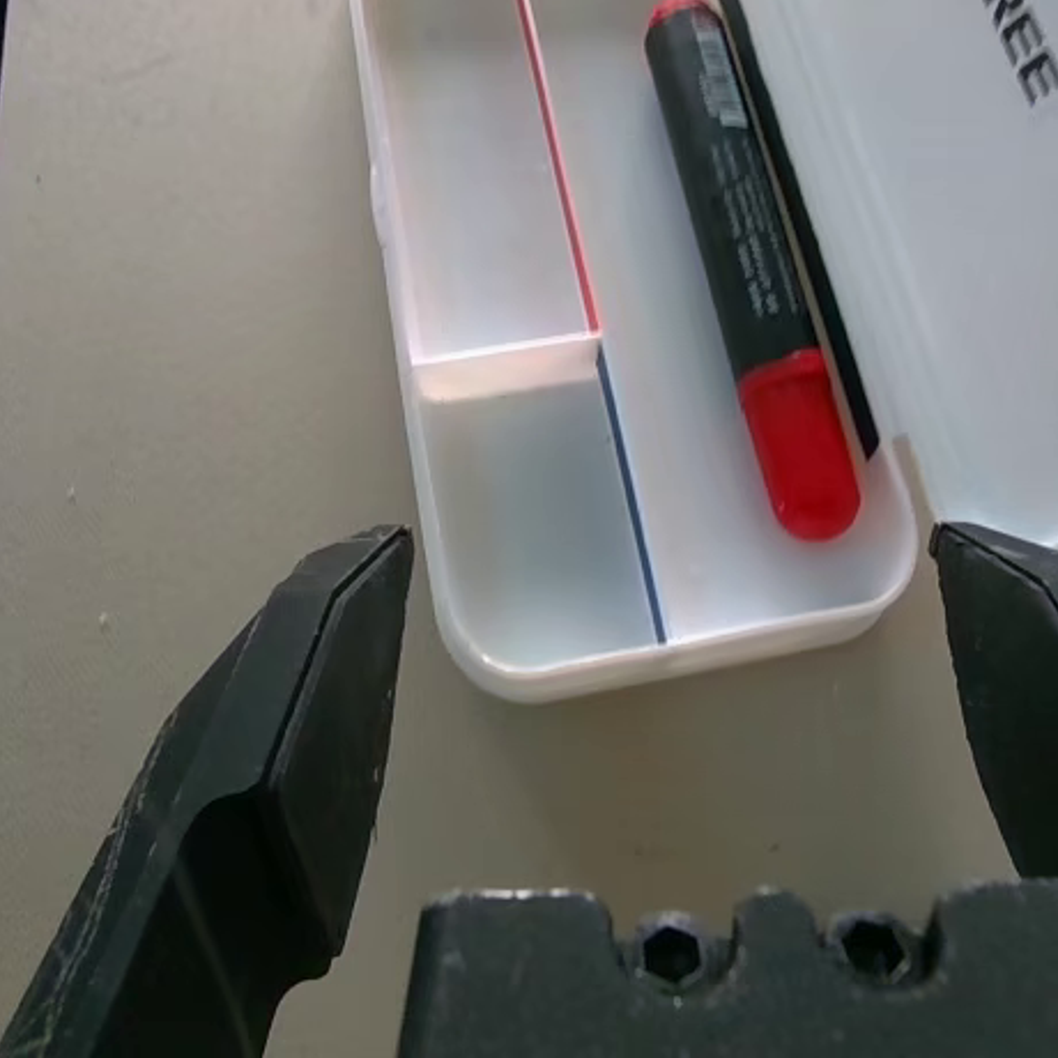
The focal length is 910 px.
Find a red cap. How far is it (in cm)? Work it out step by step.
Pixel: (801, 447)
Opposite edges: (777, 362), (828, 539)
Size in pixels = sqrt((828 - 777)^2 + (539 - 362)^2) = 184 px
Real size: about 3.5 cm
Depth = focal length * real size / size in pixels = 910 * 3.5 / 184 = 17.3 cm
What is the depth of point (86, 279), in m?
0.190
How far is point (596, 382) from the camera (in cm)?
18.5
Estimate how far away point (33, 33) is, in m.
0.211
